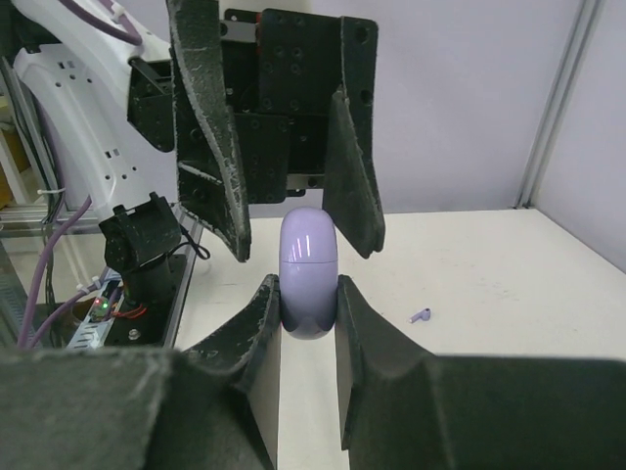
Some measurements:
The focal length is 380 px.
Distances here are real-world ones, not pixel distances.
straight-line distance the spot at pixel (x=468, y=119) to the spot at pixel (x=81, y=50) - 69.0 cm
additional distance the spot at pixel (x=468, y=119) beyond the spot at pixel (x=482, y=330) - 28.2 cm
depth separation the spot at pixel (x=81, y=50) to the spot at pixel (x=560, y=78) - 40.6 cm
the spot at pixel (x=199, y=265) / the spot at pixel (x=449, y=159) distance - 56.4 cm
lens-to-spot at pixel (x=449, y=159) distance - 82.1 cm
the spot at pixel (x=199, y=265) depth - 61.4 cm
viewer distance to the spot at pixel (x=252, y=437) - 6.6 cm
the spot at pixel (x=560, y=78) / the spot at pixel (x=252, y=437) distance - 91.4 cm
